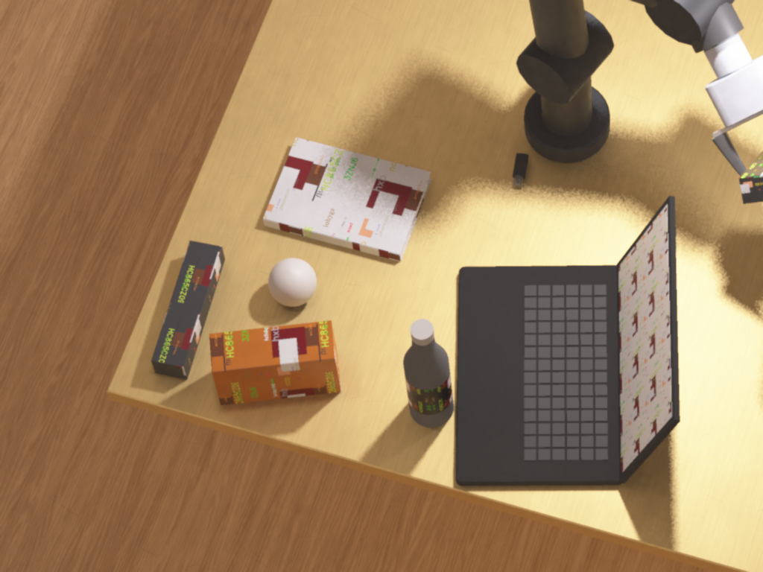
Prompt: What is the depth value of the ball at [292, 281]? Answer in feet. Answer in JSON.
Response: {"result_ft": 13}

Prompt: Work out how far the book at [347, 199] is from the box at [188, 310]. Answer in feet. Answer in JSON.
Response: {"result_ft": 1}

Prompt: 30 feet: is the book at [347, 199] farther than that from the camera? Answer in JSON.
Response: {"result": false}

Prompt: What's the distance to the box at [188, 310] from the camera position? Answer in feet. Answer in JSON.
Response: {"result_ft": 13}

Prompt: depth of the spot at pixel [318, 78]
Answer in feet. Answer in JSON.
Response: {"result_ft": 14}

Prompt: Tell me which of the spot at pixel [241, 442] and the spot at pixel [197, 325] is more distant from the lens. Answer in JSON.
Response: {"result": "spot at pixel [241, 442]"}

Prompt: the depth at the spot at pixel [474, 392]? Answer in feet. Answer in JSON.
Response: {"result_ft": 13}

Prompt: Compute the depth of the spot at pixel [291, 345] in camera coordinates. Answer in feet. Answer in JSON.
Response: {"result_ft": 13}

